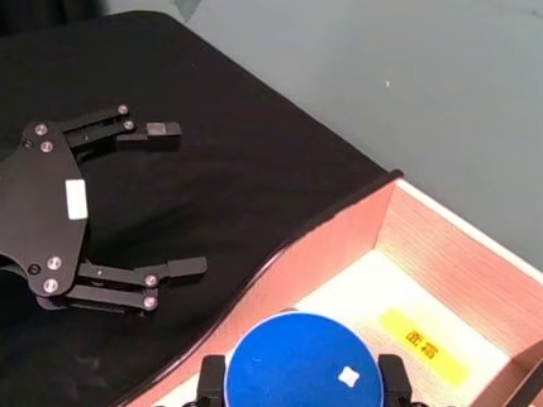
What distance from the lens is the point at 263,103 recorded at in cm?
56.3

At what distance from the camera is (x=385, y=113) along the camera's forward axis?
472 mm

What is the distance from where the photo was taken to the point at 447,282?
259 mm

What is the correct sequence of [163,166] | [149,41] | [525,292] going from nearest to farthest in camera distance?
1. [525,292]
2. [163,166]
3. [149,41]

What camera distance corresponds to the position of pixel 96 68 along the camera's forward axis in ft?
1.938

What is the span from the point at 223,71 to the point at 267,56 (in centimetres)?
6.1

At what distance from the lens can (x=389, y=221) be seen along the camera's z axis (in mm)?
274

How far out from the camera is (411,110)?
446 millimetres

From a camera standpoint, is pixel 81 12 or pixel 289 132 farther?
pixel 81 12

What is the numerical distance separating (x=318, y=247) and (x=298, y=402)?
0.101 metres

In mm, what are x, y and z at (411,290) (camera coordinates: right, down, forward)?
(78, 48, 273)

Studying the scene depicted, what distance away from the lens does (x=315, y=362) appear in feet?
0.510

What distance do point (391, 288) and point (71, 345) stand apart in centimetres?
21.0

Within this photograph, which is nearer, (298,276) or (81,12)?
(298,276)

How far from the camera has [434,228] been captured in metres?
0.250

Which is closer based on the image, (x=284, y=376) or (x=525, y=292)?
(x=284, y=376)

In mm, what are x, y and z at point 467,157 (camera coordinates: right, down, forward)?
(166, -39, 419)

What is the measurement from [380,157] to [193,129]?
0.193 meters

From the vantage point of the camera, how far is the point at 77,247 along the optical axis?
22.3 cm

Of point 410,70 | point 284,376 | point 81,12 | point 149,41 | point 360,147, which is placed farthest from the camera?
point 81,12

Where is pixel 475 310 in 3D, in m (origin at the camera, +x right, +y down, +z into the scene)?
(0.104, 0.055, 0.251)

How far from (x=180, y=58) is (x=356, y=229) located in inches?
17.31

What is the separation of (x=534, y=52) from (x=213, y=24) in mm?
412
